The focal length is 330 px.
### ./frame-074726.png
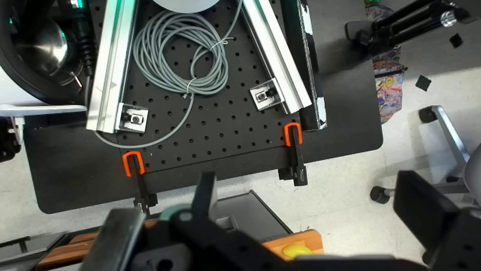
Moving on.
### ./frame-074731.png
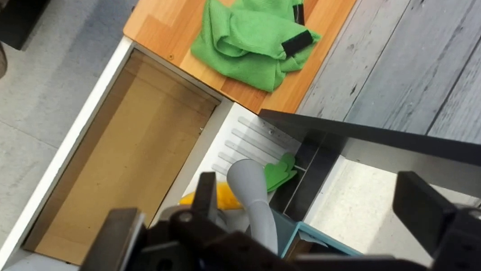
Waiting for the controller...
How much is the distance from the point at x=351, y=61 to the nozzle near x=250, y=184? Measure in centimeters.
About 21.5 cm

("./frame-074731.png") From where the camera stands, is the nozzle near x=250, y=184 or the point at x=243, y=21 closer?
The nozzle near x=250, y=184

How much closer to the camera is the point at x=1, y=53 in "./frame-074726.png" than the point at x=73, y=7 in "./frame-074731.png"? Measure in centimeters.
49.9 cm

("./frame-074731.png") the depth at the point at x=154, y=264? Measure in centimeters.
About 11.1 cm

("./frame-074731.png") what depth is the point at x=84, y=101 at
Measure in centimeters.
About 92.6 cm

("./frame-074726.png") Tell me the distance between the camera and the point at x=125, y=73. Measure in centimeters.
About 52.1 cm

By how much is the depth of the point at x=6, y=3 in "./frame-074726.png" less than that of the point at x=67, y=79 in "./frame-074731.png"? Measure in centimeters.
49.7 cm

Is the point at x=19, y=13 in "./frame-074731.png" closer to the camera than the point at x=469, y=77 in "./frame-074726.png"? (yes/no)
Yes

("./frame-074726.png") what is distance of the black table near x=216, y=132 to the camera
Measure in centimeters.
About 55.2 cm

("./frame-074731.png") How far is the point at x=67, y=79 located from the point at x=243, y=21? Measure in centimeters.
About 69.4 cm

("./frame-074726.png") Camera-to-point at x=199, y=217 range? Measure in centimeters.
About 11.3 cm

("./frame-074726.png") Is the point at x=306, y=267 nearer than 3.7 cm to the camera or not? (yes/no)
No

